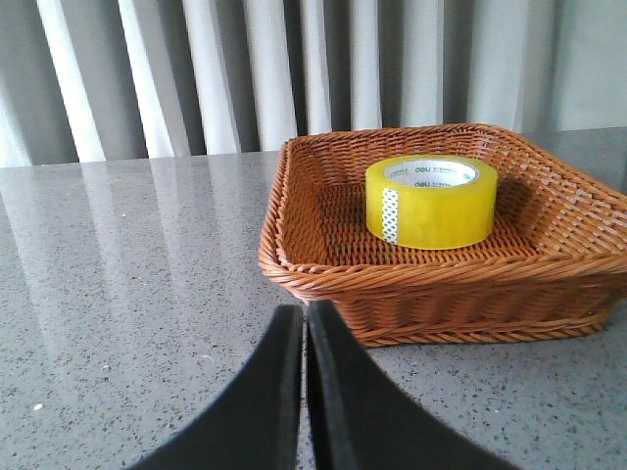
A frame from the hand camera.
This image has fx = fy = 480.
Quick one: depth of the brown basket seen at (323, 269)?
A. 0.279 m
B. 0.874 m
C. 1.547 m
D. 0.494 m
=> A
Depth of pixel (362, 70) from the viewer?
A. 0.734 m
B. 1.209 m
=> A
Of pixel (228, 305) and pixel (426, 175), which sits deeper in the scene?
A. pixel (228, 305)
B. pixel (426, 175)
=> B
